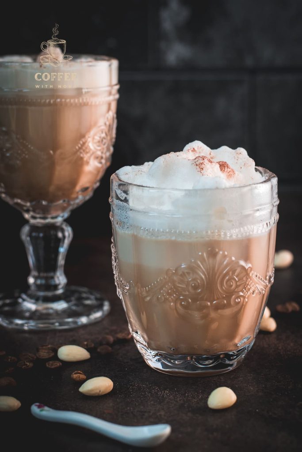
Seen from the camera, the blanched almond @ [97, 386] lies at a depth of 54.4 centimeters.
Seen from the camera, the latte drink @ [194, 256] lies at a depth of 53.7 centimeters.
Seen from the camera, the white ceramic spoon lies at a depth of 50.2 centimeters.
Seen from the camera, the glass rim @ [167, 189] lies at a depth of 52.8 centimeters.
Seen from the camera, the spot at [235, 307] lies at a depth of 55.2 centimeters.
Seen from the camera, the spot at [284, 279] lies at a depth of 73.2 centimeters.
